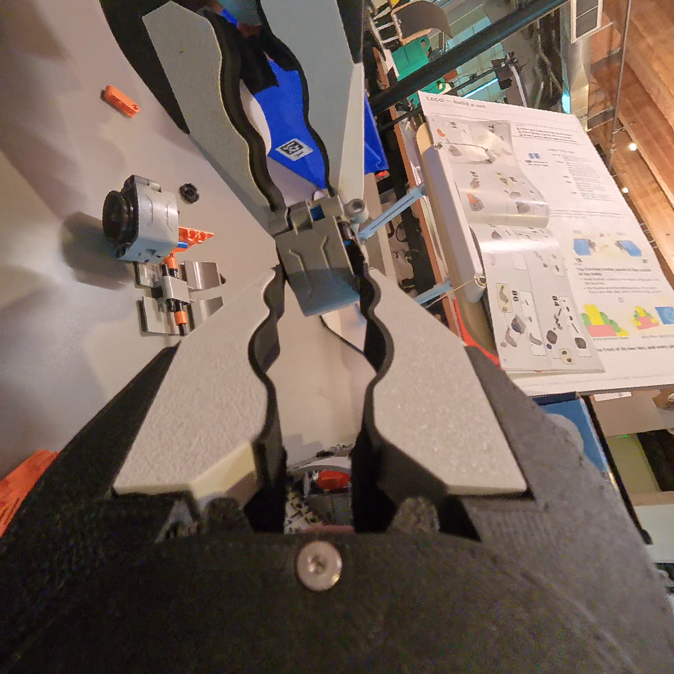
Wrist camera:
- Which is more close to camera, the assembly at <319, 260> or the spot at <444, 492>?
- The spot at <444, 492>
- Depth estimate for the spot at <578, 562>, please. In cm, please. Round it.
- 6 cm
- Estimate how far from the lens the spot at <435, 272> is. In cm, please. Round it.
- 189 cm
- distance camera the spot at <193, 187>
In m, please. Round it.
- 0.30 m
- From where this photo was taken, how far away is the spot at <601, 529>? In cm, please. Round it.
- 6 cm
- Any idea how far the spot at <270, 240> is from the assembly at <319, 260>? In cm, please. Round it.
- 27 cm
